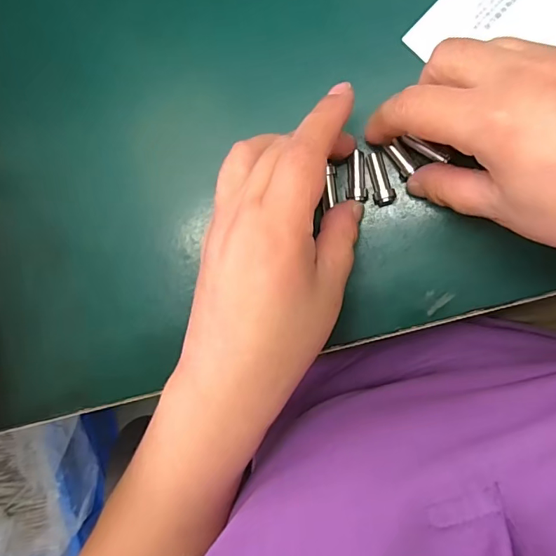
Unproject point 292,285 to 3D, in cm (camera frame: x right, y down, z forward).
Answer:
(0.7, 0.2, 18.9)

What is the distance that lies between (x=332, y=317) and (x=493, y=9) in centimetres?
17.7

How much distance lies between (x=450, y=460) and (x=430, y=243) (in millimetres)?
104

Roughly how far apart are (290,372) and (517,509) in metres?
0.101

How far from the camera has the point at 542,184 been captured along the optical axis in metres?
0.159

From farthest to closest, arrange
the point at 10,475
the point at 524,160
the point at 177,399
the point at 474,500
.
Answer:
1. the point at 10,475
2. the point at 177,399
3. the point at 474,500
4. the point at 524,160

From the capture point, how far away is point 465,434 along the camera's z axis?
200mm

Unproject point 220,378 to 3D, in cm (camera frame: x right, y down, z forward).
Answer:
(-2.2, 4.0, 19.7)

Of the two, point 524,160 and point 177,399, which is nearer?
point 524,160

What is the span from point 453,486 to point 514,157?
13.0cm

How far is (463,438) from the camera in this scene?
0.199 meters

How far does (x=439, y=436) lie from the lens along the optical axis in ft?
0.664

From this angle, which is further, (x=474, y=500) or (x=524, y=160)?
(x=474, y=500)

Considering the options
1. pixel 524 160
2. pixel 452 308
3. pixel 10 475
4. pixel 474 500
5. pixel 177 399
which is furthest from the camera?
pixel 10 475

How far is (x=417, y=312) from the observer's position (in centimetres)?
24.3

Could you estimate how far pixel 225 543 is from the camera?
210 mm

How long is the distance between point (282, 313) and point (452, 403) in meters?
0.100

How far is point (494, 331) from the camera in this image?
1.200 ft

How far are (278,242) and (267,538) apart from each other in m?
0.124

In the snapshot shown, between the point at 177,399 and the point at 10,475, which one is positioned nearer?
the point at 177,399

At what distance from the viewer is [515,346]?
340mm

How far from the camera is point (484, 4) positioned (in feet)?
0.732

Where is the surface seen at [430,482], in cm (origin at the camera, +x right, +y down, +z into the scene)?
(6.2, 8.1, 18.8)
